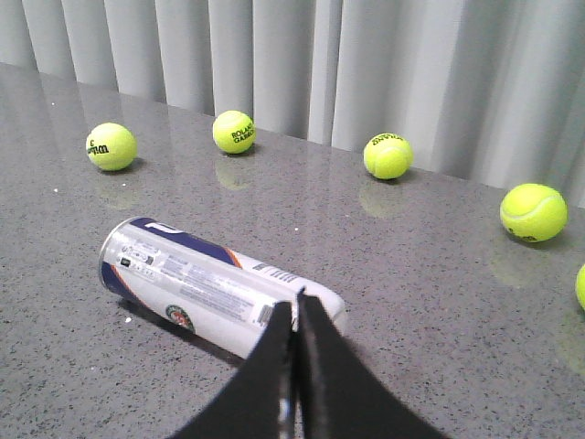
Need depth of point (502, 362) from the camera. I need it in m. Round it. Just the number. 0.37
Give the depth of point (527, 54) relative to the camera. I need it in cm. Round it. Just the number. 59
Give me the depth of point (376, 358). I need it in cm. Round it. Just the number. 37
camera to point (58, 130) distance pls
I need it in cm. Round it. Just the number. 78
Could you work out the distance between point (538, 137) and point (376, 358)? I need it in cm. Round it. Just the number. 43
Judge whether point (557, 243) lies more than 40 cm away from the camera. Yes
